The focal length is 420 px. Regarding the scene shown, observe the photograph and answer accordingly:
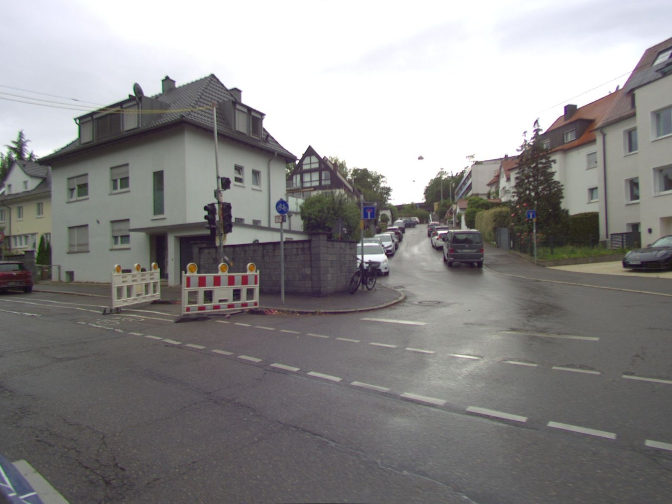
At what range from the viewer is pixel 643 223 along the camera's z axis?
24.0 m

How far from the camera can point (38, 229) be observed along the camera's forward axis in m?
38.2

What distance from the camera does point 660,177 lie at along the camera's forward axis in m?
23.5

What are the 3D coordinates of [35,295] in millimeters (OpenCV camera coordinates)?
(-13647, 1905, 18676)

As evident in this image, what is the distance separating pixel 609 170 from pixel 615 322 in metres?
24.4

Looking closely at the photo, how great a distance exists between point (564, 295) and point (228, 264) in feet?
35.4

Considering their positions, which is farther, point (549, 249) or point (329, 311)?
point (549, 249)

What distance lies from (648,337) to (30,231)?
46.7m

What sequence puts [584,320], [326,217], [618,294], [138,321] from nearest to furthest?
1. [584,320]
2. [138,321]
3. [618,294]
4. [326,217]

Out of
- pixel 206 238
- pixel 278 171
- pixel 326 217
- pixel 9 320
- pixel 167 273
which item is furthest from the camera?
pixel 278 171

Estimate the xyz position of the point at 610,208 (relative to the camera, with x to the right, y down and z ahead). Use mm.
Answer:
(17836, -2728, 27753)

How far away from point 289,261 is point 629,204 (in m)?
23.8

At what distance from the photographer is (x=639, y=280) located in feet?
46.4

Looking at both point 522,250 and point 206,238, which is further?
point 522,250

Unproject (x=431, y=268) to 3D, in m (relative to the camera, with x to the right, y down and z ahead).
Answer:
(5.12, 0.85, 22.79)

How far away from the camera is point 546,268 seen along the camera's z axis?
67.9 ft

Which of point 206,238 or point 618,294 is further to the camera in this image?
point 206,238

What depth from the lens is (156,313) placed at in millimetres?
11092

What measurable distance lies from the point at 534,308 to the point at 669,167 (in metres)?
21.2

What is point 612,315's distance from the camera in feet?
28.2

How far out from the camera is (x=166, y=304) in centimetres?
1312

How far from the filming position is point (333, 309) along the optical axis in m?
10.5

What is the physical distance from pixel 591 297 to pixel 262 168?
18.7 m
